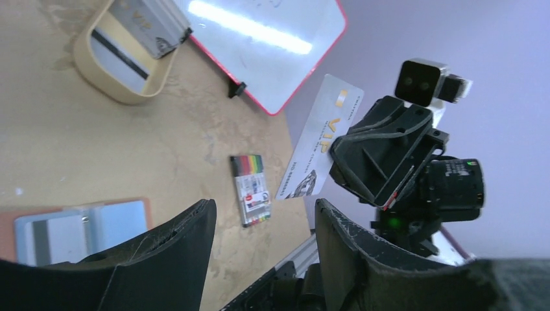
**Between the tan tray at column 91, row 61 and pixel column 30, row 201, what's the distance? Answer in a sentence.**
The 3D distance between the tan tray at column 91, row 61 and pixel column 30, row 201 comes to 15.9 centimeters.

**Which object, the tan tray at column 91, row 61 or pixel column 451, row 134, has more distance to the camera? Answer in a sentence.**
Between the tan tray at column 91, row 61 and pixel column 451, row 134, the object deeper in the scene is pixel column 451, row 134.

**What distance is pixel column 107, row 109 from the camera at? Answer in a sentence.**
The distance between the camera and pixel column 107, row 109 comes out to 35.1 centimeters.

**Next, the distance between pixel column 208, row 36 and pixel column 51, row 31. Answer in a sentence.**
Measured in 3D, the distance from pixel column 208, row 36 to pixel column 51, row 31 is 24.0 centimeters.

